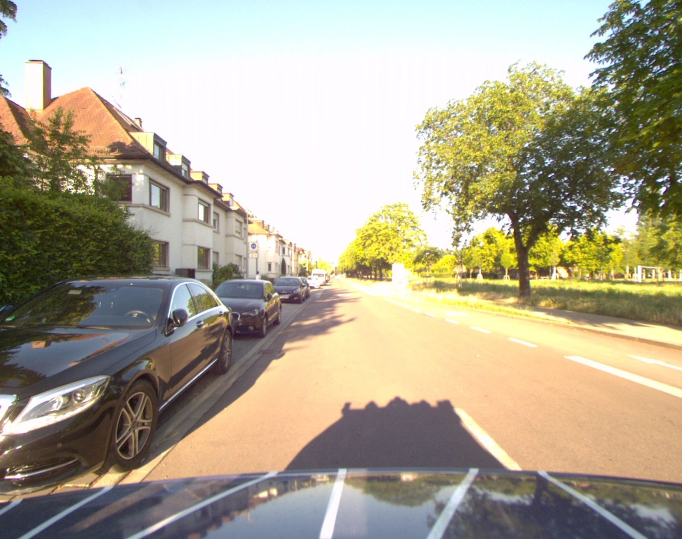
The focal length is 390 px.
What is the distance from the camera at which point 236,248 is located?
3313 centimetres

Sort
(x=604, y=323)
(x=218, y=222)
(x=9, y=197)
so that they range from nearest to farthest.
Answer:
(x=9, y=197) → (x=604, y=323) → (x=218, y=222)

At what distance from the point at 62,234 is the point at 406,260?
140ft

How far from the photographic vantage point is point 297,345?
364 inches

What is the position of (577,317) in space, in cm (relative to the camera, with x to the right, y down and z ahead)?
(759, 154, 1237)

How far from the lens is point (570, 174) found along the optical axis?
49.4 ft

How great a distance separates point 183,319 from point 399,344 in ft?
17.1

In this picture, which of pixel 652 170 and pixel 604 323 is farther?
pixel 604 323

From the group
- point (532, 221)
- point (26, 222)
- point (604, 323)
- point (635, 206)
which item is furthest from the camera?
point (532, 221)

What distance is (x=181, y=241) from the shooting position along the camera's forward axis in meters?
23.1

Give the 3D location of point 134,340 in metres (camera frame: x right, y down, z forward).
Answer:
(-2.05, 0.70, 3.86)

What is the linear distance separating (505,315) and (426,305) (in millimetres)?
6167

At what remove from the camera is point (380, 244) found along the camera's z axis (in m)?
59.3

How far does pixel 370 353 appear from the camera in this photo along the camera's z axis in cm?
816

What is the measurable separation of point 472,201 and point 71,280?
47.4 ft

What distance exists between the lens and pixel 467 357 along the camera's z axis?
750 cm

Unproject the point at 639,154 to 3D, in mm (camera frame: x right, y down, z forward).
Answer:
(7317, -2800, 9511)

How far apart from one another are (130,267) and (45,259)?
3.10 meters

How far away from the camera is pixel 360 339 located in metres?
9.97

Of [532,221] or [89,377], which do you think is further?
[532,221]

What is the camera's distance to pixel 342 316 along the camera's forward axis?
603 inches

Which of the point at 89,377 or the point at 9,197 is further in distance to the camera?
the point at 9,197

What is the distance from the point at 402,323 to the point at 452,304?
5440 mm
